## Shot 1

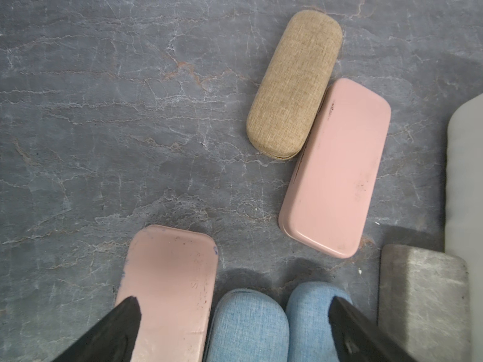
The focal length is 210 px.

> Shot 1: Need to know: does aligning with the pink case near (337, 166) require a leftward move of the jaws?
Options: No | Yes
No
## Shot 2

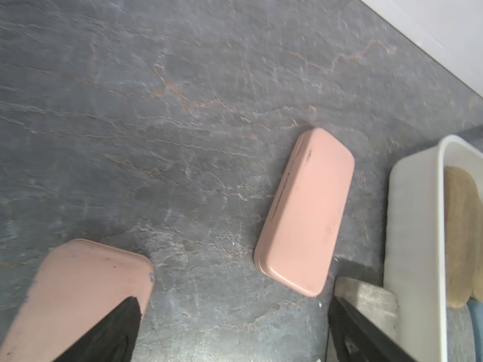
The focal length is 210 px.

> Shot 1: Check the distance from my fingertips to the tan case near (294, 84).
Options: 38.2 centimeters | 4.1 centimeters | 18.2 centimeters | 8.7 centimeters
18.2 centimeters
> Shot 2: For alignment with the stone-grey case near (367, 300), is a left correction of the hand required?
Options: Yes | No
No
